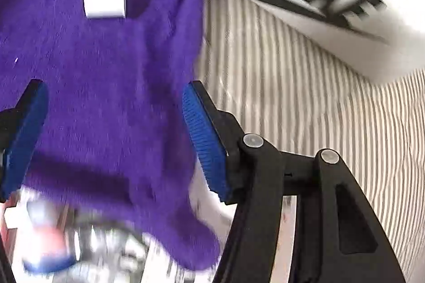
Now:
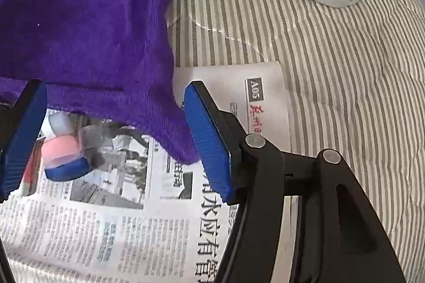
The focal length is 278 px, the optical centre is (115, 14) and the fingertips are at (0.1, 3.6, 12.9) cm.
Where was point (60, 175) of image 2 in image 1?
[39, 267]
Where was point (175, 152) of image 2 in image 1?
[179, 257]
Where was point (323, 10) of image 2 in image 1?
[365, 88]
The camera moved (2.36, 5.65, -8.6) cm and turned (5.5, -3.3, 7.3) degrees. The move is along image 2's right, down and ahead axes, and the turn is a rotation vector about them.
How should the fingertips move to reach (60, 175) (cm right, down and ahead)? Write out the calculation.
Same point in image 1: (39, 267)
Lens distortion: too large to triangulate
Depth ≈ 18.8 cm
Right of the camera ≈ -4.3 cm
Down from the camera ≈ 12.5 cm
Offset = (right, down, depth) − fingertips = (-4.3, 12.5, 18.8) − (0.1, 3.6, 12.9) = (-4.4, 8.9, 5.9) cm
Is that point where the fingertips would close? no
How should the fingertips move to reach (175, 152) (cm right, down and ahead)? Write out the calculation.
Same point in image 1: (179, 257)
Lens distortion: too large to triangulate
Depth ≈ 18.8 cm
Right of the camera ≈ 4.5 cm
Down from the camera ≈ 10.4 cm
Offset = (right, down, depth) − fingertips = (4.5, 10.4, 18.8) − (0.1, 3.6, 12.9) = (4.4, 6.8, 5.9) cm
Is that point where the fingertips would close? no
